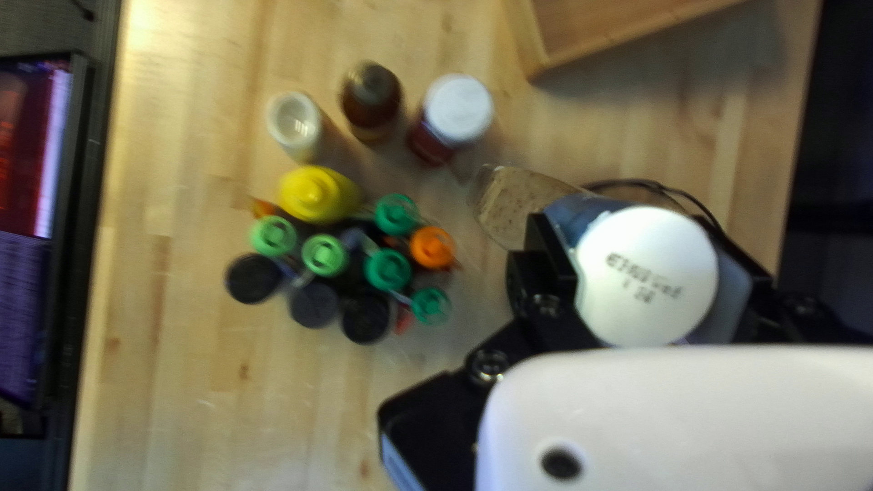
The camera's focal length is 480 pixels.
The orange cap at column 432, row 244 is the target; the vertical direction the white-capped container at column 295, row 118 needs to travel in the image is down.
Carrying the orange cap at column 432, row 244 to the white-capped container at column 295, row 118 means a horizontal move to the left in the frame.
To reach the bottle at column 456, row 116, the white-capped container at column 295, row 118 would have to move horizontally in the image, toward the right.
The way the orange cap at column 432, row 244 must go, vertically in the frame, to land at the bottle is up.
